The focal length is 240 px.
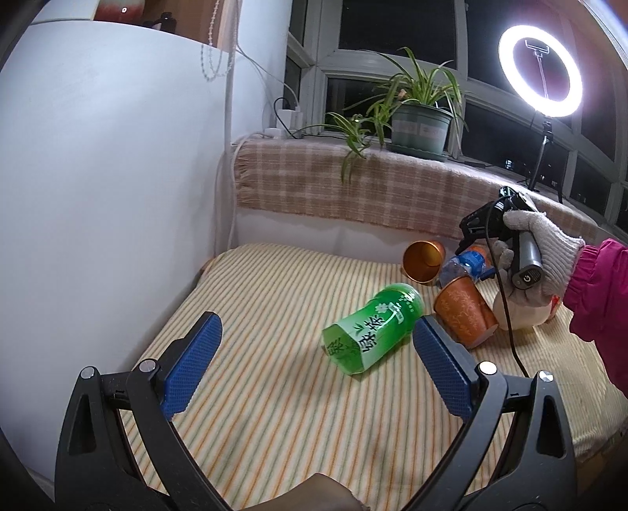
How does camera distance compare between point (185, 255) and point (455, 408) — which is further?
point (185, 255)

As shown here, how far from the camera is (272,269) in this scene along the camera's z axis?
0.397 meters

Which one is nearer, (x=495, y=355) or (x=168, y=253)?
(x=495, y=355)

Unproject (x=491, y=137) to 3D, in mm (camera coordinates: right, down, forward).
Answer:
(889, -563, 881)

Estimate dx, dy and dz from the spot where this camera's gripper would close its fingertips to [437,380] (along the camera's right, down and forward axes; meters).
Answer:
(0.050, 0.018, -0.052)

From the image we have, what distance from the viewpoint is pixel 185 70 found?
249 millimetres

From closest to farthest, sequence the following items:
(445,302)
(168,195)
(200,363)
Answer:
1. (200,363)
2. (445,302)
3. (168,195)

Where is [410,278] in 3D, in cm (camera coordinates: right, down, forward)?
(16.5, 5.0, 39.3)

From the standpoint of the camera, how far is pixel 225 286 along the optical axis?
1.145 ft

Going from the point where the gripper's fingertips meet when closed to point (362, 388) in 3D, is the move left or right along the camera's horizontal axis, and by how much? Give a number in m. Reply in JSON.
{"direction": "right", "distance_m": 0.048}

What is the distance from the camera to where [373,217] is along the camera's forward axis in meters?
0.431

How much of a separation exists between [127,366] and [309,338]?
10.56 inches

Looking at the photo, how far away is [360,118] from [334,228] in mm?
211

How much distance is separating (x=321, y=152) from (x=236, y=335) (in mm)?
319

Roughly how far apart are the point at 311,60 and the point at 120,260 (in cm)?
104.5

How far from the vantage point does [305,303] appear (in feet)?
1.081

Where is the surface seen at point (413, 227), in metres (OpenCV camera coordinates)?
(0.182, -0.040, 0.421)

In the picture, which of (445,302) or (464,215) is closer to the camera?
(445,302)

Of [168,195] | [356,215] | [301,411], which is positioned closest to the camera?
[301,411]

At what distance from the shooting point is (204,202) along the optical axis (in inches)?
15.76

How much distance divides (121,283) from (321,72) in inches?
44.73

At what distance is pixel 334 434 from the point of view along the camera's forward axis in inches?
6.55

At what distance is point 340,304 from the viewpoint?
0.333m

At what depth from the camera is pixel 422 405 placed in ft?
0.620

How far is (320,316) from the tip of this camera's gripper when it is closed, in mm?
186

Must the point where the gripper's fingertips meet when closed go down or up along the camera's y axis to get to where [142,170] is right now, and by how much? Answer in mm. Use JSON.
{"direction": "up", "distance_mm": 136}

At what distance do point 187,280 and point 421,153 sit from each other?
50.6 centimetres
